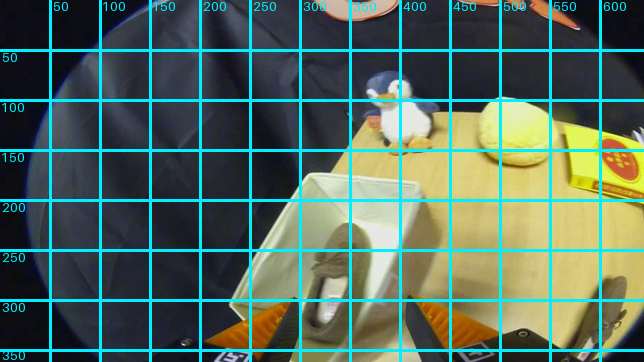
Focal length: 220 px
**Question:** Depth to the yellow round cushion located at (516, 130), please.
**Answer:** 0.272m

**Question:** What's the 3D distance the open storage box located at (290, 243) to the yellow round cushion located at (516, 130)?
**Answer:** 0.452m

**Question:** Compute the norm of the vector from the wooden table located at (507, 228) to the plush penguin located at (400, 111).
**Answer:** 0.359m

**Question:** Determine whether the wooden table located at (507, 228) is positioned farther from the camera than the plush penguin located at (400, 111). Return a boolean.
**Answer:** false

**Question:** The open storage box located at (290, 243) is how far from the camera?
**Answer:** 0.343m

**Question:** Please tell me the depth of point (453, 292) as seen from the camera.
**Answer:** 0.257m

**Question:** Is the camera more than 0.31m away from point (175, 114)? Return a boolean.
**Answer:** true

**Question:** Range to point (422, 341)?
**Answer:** 0.079m

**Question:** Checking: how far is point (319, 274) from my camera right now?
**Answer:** 0.352m

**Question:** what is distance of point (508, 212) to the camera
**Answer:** 0.283m

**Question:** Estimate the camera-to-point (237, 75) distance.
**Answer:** 0.767m

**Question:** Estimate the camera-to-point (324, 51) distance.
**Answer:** 0.739m

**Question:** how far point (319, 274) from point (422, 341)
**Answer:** 0.293m

